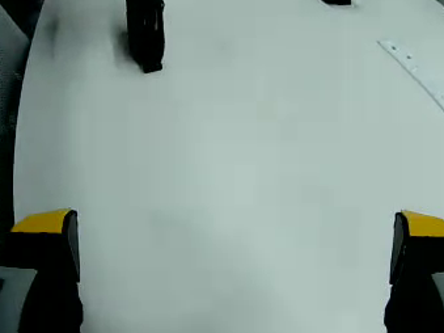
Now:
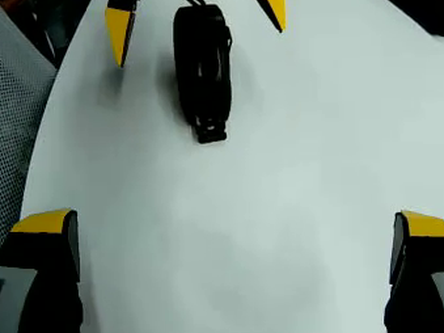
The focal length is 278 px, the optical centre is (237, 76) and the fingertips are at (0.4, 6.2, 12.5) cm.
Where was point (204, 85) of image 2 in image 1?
[147, 32]
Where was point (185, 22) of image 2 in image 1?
out of view
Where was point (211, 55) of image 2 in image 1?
[151, 11]
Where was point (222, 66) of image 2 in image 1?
[158, 20]
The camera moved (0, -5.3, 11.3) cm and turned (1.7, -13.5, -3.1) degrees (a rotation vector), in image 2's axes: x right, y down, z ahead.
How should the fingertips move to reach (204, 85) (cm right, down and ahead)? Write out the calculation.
In image 1: (147, 32)
Lens distortion: small
Without the rotation = (147, 32) rotated by (-1.7, 13.5, 3.1) degrees = (218, 39)
Parallax in y = 39 − 85 = -46 px
Pixels from centre = 39 − 76 = -37 px
Depth = (focal length × move down − pixels from centre × move ahead) ÷ parallax = (278 × (-5.3) − (-37) × 11.3) ÷ (-46) = (-1473.4 − (-418.1)) ÷ (-46) = -1055.3 ÷ (-46) = 22.9 cm
Right of the camera = (x − centre x) × depth ÷ focal length = (204 − 237) × 22.9 ÷ 278 = -2.7 cm
Down from the camera = (y − centre y) × depth ÷ focal length = (85 − 76) × 22.9 ÷ 278 = 0.7 cm
From the fingertips = (right, down, depth) − fingertips = (-2.7, 0.7, 22.9) − (0.4, 6.2, 12.5) = (-3.1, -5.5, 10.4) cm
If I closed now, would that point be between the fingertips? no
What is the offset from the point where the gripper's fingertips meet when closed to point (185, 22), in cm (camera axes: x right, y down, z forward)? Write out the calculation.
In image 1: out of view, so can't triangulate
Depth by eye ≈ 23.0 cm
Right of the camera ≈ -4.4 cm
Down from the camera ≈ -4.6 cm
From the fingertips = (right, down, depth) − fingertips = (-4.4, -4.6, 23.0) − (0.4, 6.2, 12.5) = (-4.8, -10.8, 10.5) cm
If I closed now, would that point be between the fingertips? no
